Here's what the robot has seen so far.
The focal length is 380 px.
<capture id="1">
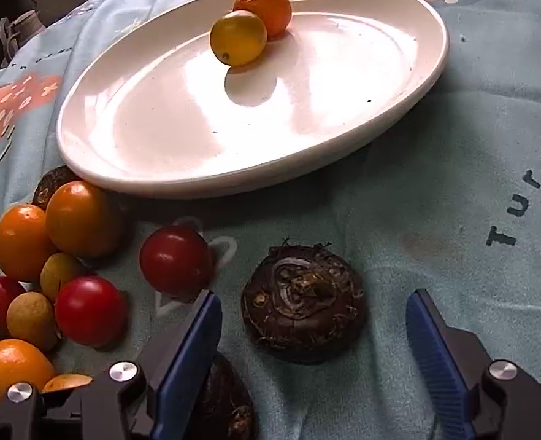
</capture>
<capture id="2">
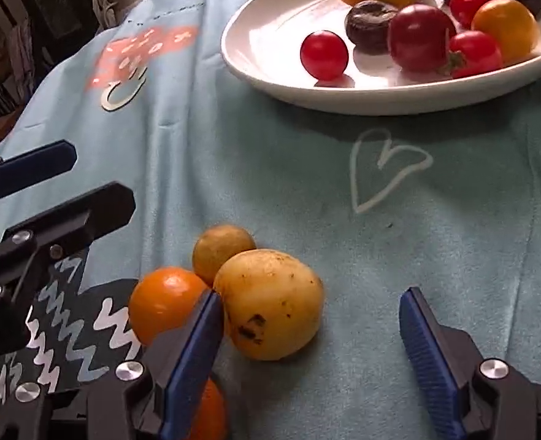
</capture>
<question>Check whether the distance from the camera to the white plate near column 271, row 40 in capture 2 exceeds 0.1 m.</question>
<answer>Yes</answer>
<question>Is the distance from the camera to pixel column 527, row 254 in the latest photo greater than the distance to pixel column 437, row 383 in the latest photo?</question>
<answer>Yes</answer>
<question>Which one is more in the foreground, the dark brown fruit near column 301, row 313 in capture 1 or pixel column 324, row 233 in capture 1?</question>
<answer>Of the dark brown fruit near column 301, row 313 in capture 1 and pixel column 324, row 233 in capture 1, the shallower in depth is the dark brown fruit near column 301, row 313 in capture 1.</answer>
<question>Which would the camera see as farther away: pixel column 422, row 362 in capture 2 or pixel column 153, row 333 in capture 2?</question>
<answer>Comparing how far pixel column 422, row 362 in capture 2 and pixel column 153, row 333 in capture 2 are from the camera, the farther is pixel column 153, row 333 in capture 2.</answer>
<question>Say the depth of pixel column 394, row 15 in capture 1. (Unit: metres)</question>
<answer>The camera sees pixel column 394, row 15 in capture 1 at a depth of 0.224 m.</answer>
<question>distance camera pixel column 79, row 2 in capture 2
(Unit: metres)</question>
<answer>Pixel column 79, row 2 in capture 2 is at a depth of 1.263 m.</answer>
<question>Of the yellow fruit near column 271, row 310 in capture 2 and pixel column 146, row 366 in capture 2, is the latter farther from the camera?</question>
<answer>No</answer>
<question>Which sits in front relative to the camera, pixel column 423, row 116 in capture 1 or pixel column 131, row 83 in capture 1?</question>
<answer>In the depth comparison of pixel column 423, row 116 in capture 1 and pixel column 131, row 83 in capture 1, the closer one is pixel column 423, row 116 in capture 1.</answer>
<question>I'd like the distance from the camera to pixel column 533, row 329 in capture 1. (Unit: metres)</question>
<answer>The distance from the camera to pixel column 533, row 329 in capture 1 is 0.099 m.</answer>
